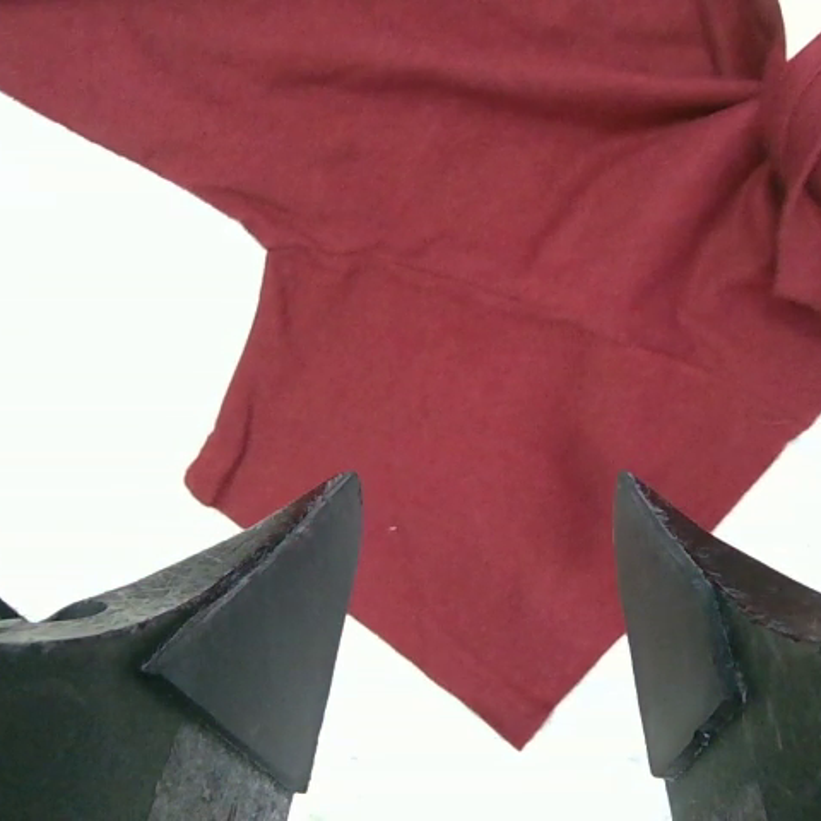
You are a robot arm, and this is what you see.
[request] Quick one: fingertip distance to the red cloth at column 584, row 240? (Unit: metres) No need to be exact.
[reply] 0.14 metres
